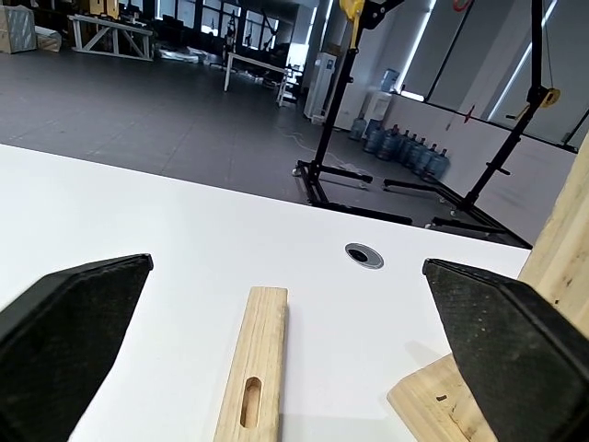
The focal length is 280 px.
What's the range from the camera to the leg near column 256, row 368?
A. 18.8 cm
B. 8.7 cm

A. 18.8 cm

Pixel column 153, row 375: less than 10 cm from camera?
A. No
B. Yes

A. No

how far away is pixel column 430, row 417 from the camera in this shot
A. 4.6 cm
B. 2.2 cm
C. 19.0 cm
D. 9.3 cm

C. 19.0 cm

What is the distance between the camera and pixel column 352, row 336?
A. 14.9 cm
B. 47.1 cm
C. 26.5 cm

C. 26.5 cm

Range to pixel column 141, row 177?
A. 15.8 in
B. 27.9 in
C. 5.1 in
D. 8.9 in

A. 15.8 in

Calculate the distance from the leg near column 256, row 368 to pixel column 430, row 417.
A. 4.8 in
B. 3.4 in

A. 4.8 in

